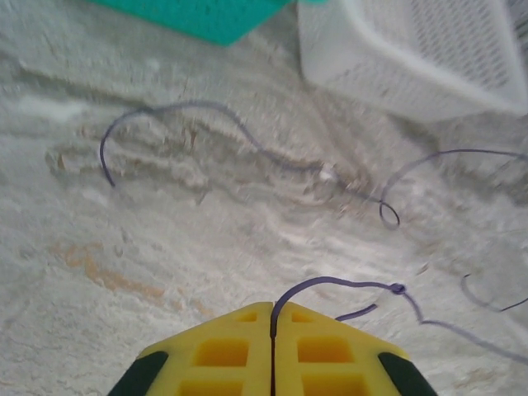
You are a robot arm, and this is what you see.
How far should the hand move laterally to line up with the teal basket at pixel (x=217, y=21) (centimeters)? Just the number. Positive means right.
-4.3
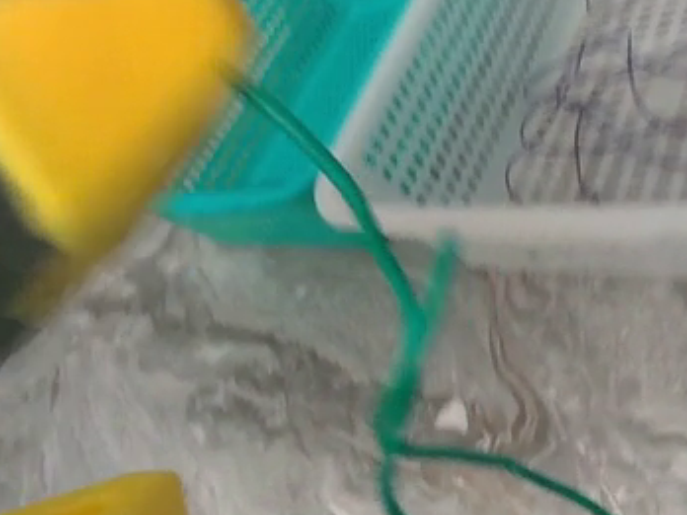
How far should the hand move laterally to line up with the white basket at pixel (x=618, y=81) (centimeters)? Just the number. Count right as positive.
11.5
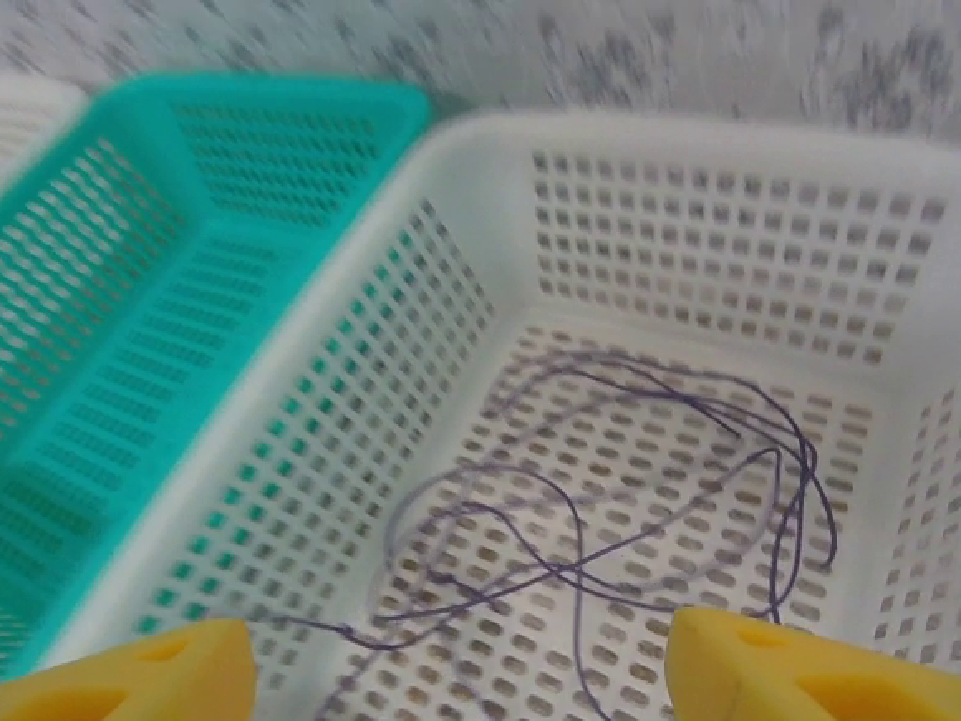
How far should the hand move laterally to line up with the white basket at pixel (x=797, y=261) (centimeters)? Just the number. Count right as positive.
14.6
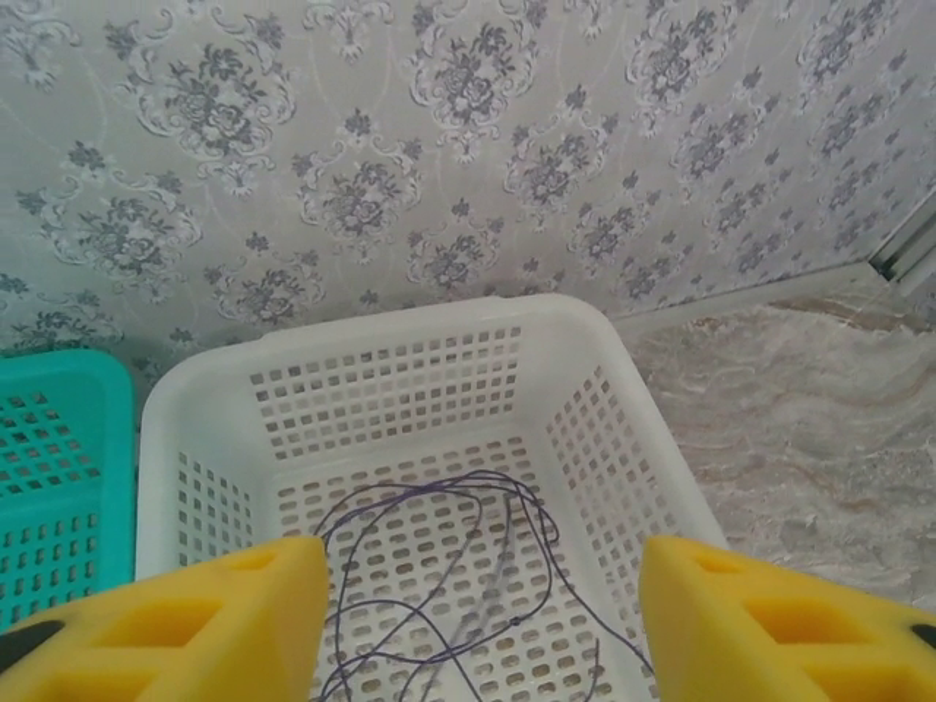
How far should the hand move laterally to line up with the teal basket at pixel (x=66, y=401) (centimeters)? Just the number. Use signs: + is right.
-22.6
